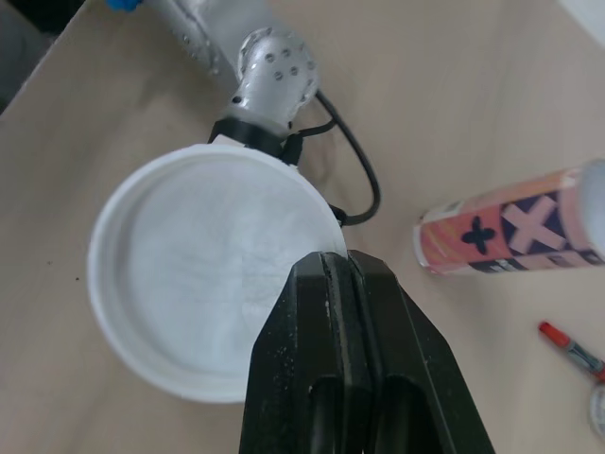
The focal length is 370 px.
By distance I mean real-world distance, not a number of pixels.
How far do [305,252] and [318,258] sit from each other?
0.024 meters

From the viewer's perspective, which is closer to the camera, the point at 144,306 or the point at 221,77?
the point at 144,306

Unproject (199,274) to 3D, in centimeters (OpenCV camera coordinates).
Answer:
(-3.1, 1.4, 11.0)

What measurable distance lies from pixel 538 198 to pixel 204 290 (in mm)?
221

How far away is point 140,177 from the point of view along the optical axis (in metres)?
0.095

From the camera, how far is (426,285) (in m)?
0.338

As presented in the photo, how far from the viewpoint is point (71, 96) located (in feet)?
0.808

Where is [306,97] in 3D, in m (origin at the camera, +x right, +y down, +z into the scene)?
(0.002, -0.088, 0.249)

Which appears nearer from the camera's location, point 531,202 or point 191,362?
point 191,362

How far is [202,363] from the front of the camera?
106 millimetres

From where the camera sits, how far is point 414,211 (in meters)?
0.346

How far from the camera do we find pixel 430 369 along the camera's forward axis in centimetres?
5.9

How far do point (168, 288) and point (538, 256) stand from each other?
0.238m

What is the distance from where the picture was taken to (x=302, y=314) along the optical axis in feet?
0.211

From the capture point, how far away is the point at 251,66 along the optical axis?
22.9 centimetres

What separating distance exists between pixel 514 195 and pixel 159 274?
0.239 metres

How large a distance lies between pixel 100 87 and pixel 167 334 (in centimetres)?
22.3

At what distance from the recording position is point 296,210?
0.106 m

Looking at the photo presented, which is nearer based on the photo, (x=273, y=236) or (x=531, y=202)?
(x=273, y=236)

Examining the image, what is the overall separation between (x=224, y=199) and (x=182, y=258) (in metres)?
0.022

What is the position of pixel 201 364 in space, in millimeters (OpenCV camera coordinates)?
(-30, 39, 106)
